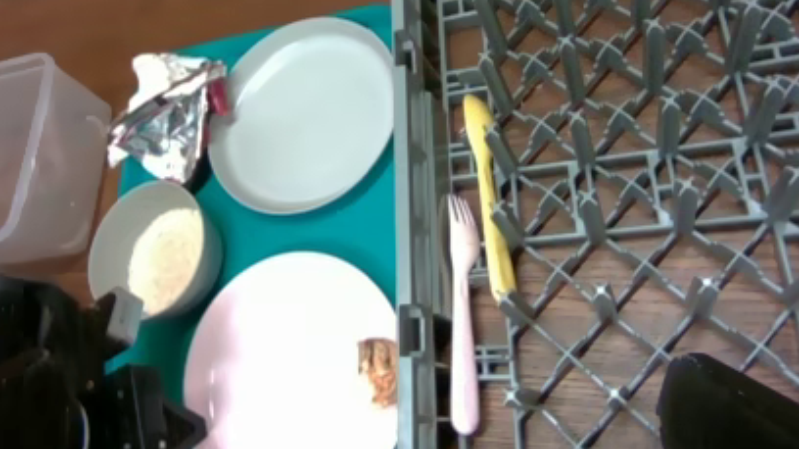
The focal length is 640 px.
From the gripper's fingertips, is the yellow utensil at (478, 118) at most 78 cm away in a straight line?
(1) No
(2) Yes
2
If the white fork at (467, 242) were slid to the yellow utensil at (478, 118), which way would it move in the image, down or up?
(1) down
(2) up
2
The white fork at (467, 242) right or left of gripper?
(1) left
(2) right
2
